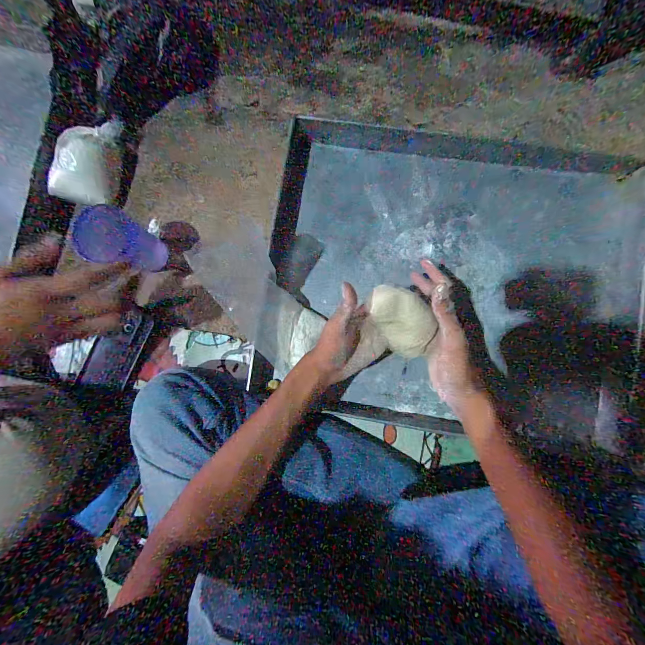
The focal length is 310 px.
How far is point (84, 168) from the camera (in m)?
0.445
